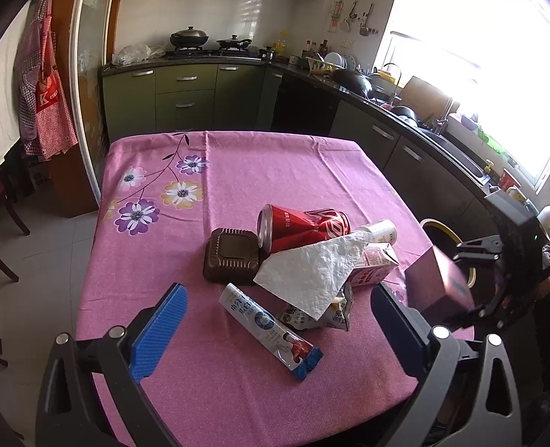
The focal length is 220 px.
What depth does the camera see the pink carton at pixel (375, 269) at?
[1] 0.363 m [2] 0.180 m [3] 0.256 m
3
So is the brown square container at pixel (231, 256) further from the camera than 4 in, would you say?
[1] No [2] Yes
2
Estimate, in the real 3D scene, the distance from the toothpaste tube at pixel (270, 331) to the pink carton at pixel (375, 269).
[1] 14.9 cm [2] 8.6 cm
1
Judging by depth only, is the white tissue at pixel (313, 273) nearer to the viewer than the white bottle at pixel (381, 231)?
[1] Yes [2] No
1
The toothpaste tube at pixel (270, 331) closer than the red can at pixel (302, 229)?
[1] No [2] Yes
2
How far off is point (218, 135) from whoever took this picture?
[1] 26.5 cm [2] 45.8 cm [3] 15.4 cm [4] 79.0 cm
2
